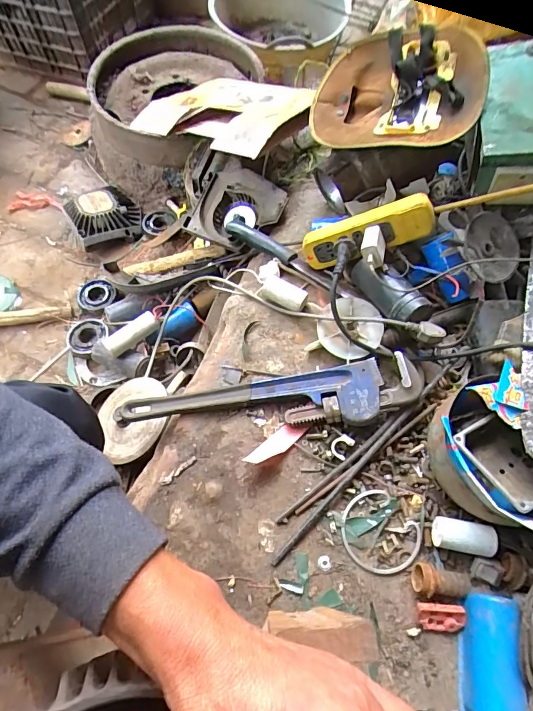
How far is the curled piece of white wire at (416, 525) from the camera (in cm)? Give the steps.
Edges: (382, 489), (382, 576)
Actual size ≈ 10.6 cm
Size in the image = 576 − 489 = 87 px
Focal length ≈ 430 px
Depth = focal length × actual size / size in the image = 430 × 10.6 / 87 = 52.4 cm
